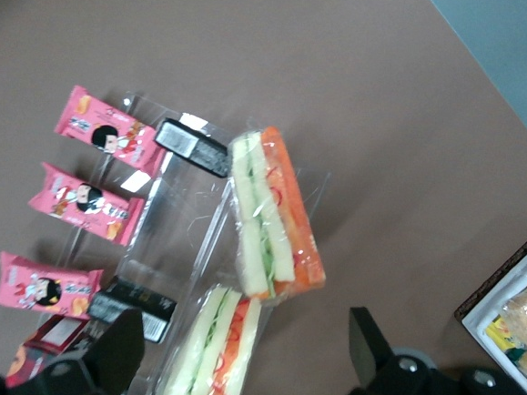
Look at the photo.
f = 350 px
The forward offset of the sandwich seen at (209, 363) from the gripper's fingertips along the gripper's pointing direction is 10.7cm.
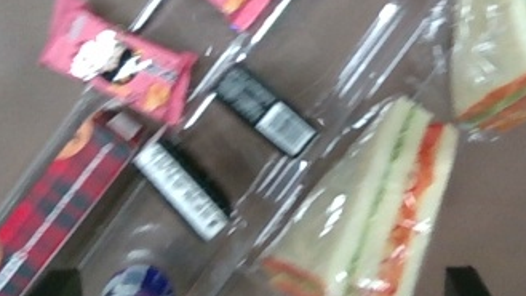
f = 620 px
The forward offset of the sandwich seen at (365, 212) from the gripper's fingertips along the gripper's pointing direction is 17.3cm.
